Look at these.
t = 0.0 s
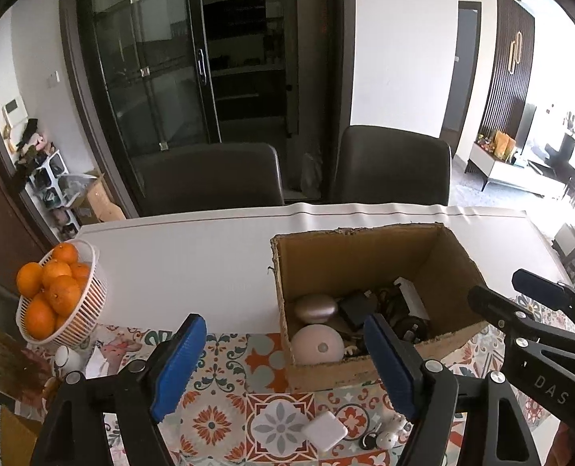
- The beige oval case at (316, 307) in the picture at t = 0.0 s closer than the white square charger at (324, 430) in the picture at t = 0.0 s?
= No.
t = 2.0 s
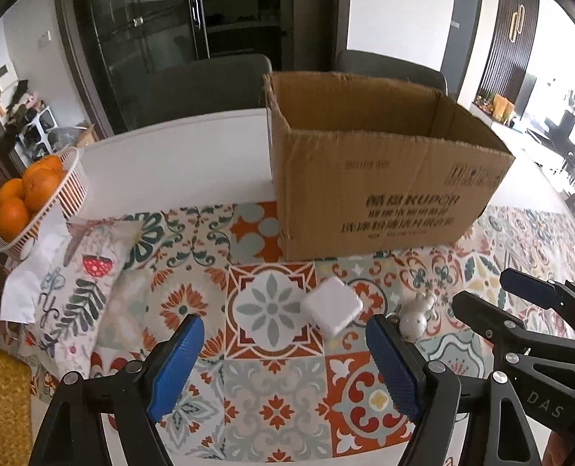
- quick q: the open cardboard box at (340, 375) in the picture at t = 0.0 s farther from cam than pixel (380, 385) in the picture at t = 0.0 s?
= No.
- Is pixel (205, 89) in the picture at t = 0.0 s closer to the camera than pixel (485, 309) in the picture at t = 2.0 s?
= No.
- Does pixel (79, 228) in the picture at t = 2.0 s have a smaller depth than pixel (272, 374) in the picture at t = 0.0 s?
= Yes.
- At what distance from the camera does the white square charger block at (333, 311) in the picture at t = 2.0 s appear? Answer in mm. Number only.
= 200
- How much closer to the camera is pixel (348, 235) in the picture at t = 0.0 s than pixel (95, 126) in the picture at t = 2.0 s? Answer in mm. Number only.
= 864
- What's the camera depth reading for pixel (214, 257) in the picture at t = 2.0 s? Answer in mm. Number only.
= 267
